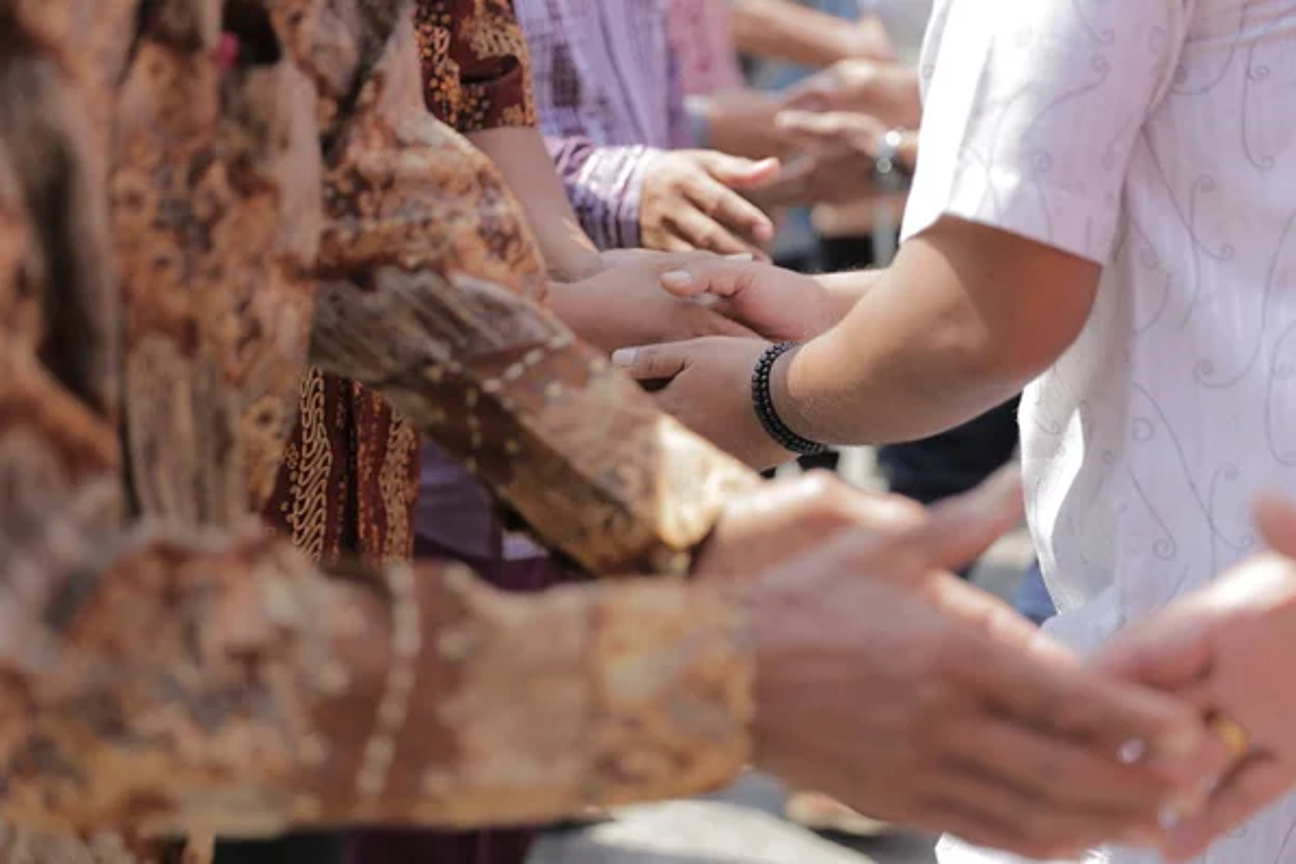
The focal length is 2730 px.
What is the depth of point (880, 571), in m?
1.223
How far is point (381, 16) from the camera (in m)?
1.398
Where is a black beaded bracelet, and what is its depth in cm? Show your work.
Location: (767, 405)
Edges: (761, 355), (793, 452)
Apparent size = sqrt((793 - 761)^2 + (452 - 355)^2) = 102 px
Real size ≈ 6.5 cm
Distance from the camera = focal length * real size / apparent size = 2730 * 6.5 / 102 = 174.0 cm
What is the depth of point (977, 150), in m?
1.512
